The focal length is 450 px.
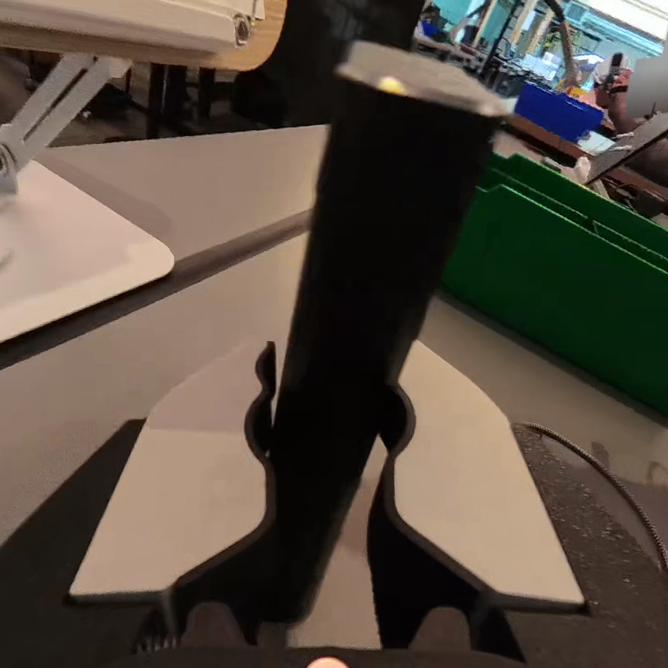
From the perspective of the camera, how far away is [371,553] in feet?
0.576

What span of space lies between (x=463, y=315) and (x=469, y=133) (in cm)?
35.1

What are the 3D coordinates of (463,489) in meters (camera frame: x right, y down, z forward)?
(0.023, 0.027, 0.077)

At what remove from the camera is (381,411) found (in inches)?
4.05

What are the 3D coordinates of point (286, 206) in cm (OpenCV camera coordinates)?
(-4.5, -11.9, 44.4)

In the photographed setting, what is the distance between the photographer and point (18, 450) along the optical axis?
0.171 meters

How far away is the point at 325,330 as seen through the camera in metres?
0.088

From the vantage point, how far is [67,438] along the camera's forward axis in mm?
182

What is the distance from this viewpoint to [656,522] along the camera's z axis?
0.917 ft

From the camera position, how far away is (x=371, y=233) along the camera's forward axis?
77mm

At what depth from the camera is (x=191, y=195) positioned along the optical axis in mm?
391

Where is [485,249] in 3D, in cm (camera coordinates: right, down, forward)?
(12.8, -6.9, 39.1)

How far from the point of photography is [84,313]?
242 mm
